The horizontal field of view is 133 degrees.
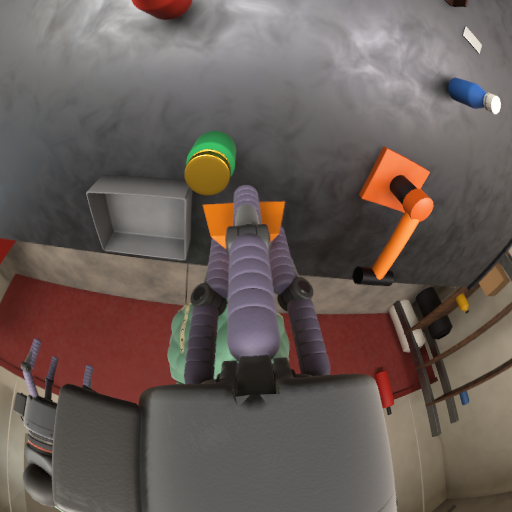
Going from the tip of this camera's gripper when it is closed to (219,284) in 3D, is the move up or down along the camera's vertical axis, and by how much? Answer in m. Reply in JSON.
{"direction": "down", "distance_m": 0.028}

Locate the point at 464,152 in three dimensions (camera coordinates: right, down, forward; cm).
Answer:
(45.7, -22.7, 29.1)

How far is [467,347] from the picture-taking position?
6.817 ft

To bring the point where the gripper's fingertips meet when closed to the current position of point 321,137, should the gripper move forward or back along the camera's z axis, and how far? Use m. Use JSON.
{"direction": "forward", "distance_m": 0.173}

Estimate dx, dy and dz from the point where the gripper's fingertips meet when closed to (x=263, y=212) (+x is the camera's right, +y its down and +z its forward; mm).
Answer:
(9, -11, -7)

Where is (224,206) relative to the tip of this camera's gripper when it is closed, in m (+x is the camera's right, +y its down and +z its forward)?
(-0.014, -0.015, -0.003)

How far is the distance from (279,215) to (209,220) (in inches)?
1.56

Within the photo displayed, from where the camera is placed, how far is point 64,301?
5.955 ft

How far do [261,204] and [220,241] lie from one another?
0.113 feet

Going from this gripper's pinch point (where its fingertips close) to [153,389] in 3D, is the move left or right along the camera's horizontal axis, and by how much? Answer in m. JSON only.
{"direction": "left", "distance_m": 0.021}

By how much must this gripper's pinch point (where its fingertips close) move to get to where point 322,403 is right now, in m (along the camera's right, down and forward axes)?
(0.018, 0.043, -0.096)

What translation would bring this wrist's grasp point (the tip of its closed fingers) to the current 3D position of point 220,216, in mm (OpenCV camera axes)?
(-15, -8, -9)

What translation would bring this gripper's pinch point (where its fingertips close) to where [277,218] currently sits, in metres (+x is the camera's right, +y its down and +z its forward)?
(0.017, -0.007, -0.009)

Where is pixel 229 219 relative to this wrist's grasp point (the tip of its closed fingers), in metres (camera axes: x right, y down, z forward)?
(-0.010, -0.006, -0.010)

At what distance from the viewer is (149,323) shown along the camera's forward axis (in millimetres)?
1996

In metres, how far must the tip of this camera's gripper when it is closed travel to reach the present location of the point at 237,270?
0.069

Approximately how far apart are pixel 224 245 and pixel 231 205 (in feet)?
0.087

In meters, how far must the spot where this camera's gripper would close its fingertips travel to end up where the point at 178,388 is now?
0.102

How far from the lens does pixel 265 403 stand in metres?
0.035

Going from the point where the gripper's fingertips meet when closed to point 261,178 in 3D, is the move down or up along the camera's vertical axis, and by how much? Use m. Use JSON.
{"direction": "up", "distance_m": 0.117}
